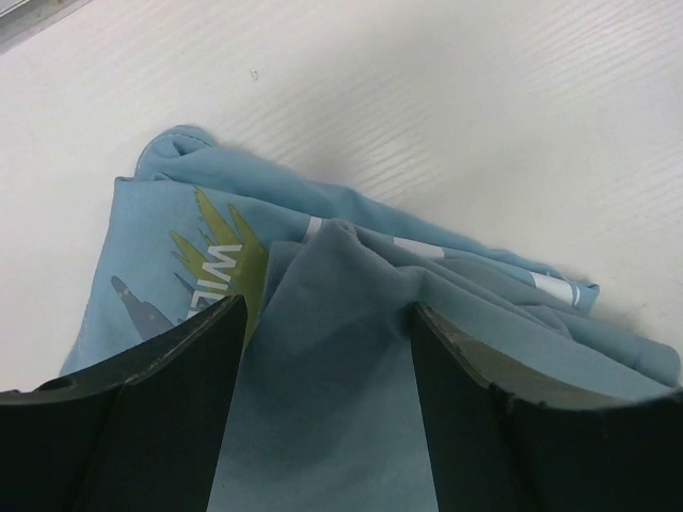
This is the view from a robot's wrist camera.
Is the light-blue shirt @ (151, 213) left or right of the robot hand? -> left
From the fingertips, how far forward (along the gripper axis) is the light-blue shirt @ (151, 213) (cm)? -> 4.2
Range to the slate-teal shirt @ (332, 428) (cm)? -> 15.9
